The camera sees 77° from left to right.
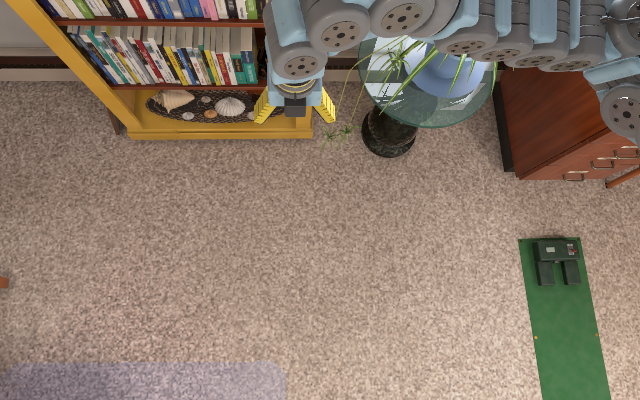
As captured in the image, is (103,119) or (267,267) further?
(103,119)

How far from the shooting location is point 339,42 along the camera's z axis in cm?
45.4

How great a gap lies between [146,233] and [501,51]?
172.4 cm

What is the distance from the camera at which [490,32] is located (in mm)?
486

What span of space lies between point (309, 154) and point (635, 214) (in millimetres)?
1679

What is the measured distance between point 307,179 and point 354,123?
38.7 centimetres

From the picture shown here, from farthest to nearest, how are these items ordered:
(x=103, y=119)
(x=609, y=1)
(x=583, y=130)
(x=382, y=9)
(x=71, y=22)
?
(x=103, y=119)
(x=583, y=130)
(x=71, y=22)
(x=609, y=1)
(x=382, y=9)

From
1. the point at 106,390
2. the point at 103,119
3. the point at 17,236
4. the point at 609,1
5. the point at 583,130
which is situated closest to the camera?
the point at 609,1

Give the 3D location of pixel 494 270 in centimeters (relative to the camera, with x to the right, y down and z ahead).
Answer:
(83.4, 33.7, 191.9)

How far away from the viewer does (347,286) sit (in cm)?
185.7

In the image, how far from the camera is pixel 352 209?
6.392ft

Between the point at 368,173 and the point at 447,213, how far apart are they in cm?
43.4

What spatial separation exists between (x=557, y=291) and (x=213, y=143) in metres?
1.807

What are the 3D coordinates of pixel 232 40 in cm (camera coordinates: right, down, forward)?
(-30.7, -56.0, 141.0)

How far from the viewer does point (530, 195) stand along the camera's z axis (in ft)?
6.640

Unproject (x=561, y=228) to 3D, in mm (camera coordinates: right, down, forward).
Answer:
(1199, 141, 1992)

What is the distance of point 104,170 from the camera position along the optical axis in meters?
1.918

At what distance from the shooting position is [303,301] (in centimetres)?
182.9

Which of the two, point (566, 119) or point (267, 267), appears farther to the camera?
point (267, 267)

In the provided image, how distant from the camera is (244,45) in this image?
1.387m

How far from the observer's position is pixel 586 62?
58.3 centimetres

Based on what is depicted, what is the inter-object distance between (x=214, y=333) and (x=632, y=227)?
210.0 cm

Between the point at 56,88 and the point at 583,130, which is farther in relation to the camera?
the point at 56,88
